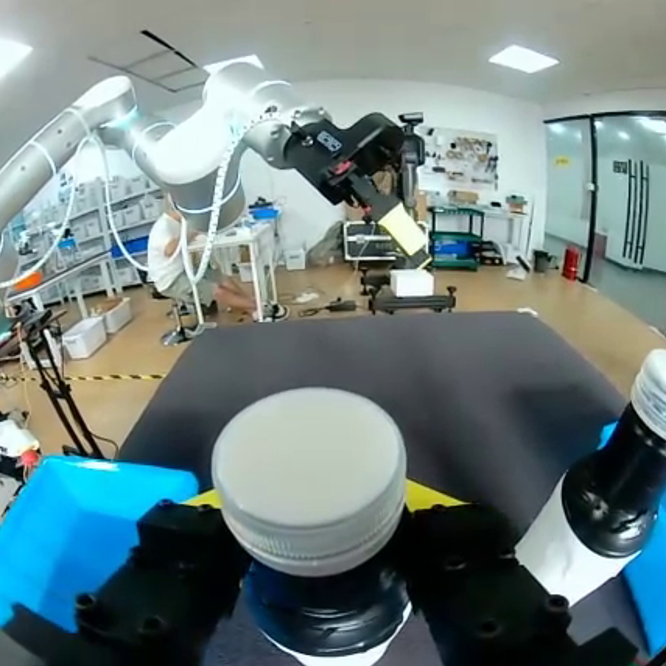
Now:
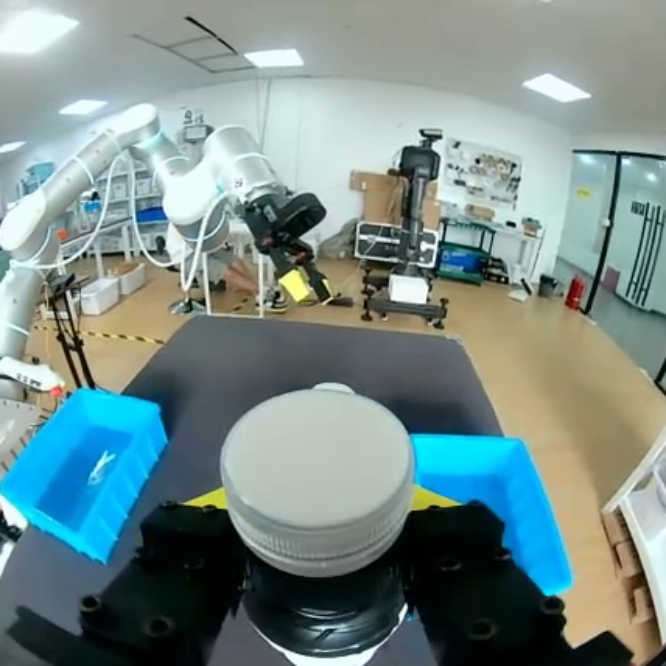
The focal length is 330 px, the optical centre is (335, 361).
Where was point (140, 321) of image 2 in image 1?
[133, 358]
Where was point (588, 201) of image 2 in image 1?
[568, 169]
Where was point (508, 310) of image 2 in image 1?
[509, 290]
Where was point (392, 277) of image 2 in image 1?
[393, 273]
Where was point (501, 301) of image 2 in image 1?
[500, 282]
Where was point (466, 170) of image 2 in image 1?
[443, 156]
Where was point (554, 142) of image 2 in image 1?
[525, 115]
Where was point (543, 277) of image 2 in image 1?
[537, 252]
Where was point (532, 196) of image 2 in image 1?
[512, 173]
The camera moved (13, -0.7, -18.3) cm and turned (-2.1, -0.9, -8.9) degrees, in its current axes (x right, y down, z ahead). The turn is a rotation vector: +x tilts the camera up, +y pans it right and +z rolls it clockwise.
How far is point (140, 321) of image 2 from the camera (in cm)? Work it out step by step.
In image 1: (133, 358)
Lens distortion: too large to triangulate
Depth ≈ 231.9 cm
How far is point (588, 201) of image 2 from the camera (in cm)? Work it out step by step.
In image 1: (568, 169)
Lens distortion: too large to triangulate
Depth ≈ 300.0 cm
